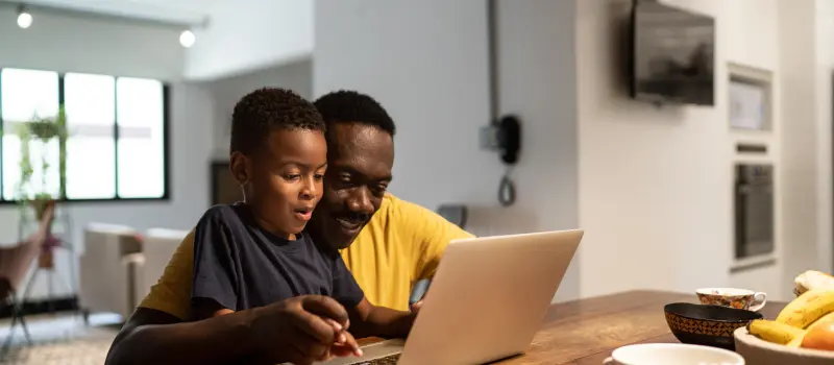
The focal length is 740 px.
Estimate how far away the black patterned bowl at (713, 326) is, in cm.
118.2
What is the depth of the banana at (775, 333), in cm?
97.8
